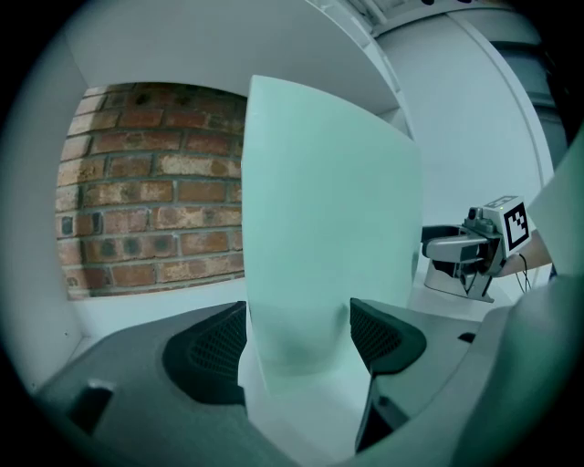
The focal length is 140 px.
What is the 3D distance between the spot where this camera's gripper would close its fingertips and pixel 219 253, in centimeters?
27.4

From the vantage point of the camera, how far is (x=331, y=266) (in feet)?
0.31

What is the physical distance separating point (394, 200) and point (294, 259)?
10.4 centimetres

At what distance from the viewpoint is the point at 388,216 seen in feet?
0.35

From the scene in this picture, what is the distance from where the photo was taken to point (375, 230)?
0.339 ft

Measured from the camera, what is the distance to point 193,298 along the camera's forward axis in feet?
0.69

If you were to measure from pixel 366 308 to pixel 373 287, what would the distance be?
0.145 feet

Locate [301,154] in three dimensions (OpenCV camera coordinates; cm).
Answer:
(0.3, -5.0, 8.1)

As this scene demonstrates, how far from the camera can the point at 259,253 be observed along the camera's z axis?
0.259ft

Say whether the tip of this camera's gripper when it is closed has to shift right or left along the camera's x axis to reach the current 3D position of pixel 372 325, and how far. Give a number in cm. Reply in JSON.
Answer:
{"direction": "right", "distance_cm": 3.1}

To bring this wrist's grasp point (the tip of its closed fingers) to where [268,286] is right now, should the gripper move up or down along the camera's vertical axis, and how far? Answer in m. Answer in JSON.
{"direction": "up", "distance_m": 0.020}

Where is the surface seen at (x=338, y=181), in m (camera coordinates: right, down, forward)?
(0.029, -0.037, 0.091)

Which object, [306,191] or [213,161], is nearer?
[306,191]

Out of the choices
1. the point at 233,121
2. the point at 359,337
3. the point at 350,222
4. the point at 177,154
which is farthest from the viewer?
the point at 233,121

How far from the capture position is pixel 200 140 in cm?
24.5

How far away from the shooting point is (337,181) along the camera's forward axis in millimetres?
91

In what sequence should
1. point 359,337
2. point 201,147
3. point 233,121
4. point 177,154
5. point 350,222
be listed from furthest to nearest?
1. point 233,121
2. point 201,147
3. point 177,154
4. point 350,222
5. point 359,337

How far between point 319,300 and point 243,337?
0.06m

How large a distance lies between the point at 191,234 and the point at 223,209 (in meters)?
0.09

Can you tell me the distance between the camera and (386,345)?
4.6cm

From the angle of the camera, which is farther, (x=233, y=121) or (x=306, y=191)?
(x=233, y=121)

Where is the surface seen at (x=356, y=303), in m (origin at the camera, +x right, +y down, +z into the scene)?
(0.039, 0.046, 0.082)

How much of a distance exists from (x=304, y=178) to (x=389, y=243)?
92 mm

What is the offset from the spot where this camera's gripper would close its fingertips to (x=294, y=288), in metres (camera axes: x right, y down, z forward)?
(-0.010, -0.018, -0.024)

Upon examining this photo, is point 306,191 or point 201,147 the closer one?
point 306,191

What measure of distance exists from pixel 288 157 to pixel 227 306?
9.8 cm

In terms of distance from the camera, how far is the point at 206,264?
0.29 m
